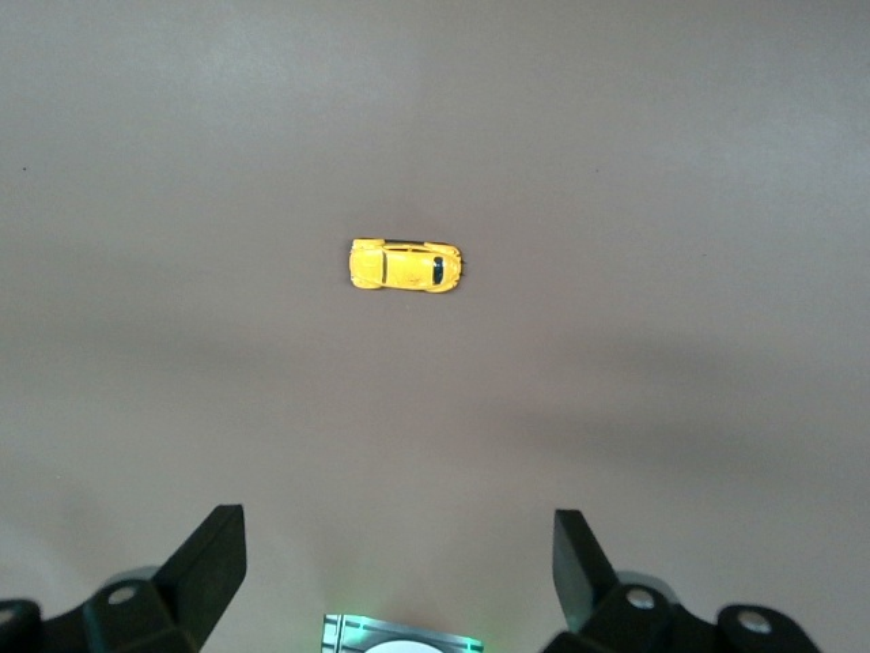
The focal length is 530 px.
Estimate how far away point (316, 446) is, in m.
0.579
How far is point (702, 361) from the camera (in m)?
0.516
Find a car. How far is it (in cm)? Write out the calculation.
Location: (405, 265)
Opposite edges: (348, 262), (462, 269)
Size in pixels = sqrt((462 - 348)^2 + (269 - 262)^2) = 114 px
Actual size: about 10.7 cm
Distance from the camera = focal length * actual size / size in pixels = 530 * 10.7 / 114 = 49.7 cm
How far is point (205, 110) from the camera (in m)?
0.495
